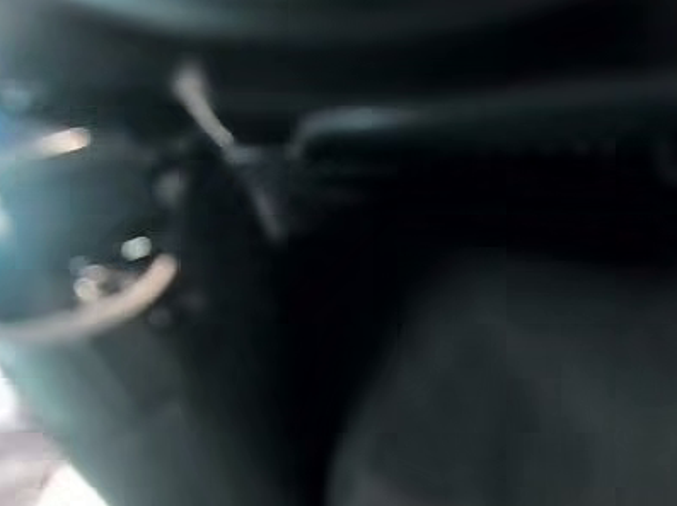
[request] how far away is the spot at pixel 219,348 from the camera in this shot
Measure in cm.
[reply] 7.5 cm
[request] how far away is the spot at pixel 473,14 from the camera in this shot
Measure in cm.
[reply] 10.2 cm
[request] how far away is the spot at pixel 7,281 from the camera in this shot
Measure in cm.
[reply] 7.1 cm
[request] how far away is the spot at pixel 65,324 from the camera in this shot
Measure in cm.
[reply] 6.7 cm
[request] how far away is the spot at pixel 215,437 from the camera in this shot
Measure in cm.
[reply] 7.8 cm
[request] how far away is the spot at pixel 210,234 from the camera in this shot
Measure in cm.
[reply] 7.4 cm
